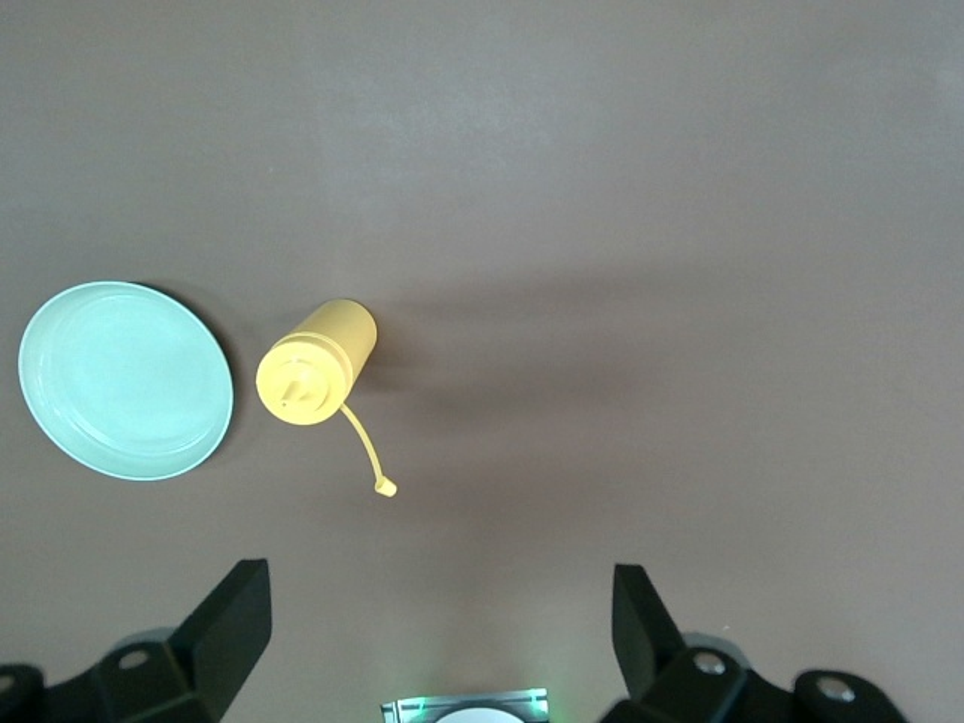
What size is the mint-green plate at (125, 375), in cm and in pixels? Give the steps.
Actual size ≈ 19.6 cm
Edge pixels: (20, 381), (231, 381)
Size in pixels = 231 - 20 = 211 px
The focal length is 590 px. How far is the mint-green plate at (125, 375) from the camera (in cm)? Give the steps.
Depth = focal length * actual size / size in pixels = 590 * 19.6 / 211 = 54.8 cm
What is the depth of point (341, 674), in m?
0.680
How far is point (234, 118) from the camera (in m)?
0.506
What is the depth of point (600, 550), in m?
0.634
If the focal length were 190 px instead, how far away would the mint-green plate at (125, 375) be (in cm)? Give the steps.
Depth = focal length * actual size / size in pixels = 190 * 19.6 / 211 = 17.6 cm
